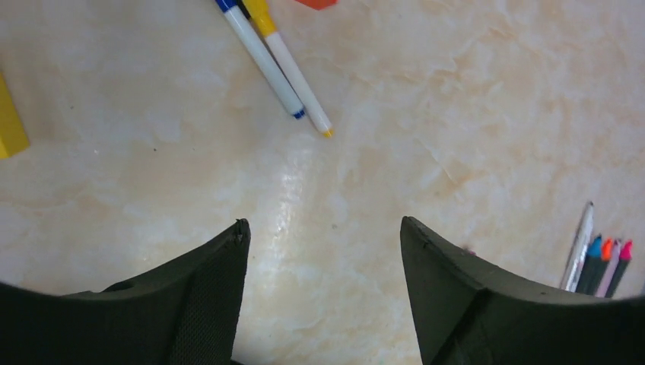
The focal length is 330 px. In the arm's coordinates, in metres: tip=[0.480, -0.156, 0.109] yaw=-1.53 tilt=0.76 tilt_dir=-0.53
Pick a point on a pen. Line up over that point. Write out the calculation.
Pen: at (233, 15)
Where the gripper would land: (271, 184)
Gap right in the image ≈ -0.022 m
Gap up in the image ≈ 0.099 m
Image right, in the arm's axes = (cos(yaw), sin(yaw)) = (cos(-1.53), sin(-1.53)) = (0.041, -0.999)
Image up, in the arm's axes = (-sin(yaw), cos(yaw)) = (0.999, 0.041)
Move = gap right × image right + gap up × image up = -0.022 × (0.041, -0.999) + 0.099 × (0.999, 0.041) = (0.098, 0.026) m
Goal = tip + move = (0.480, -0.156) + (0.098, 0.026) = (0.578, -0.130) m
Distance to move = √(0.098² + 0.026²) = 0.101 m
Already lined up (within 0.02 m)? 0.101 ≥ 0.02, so no
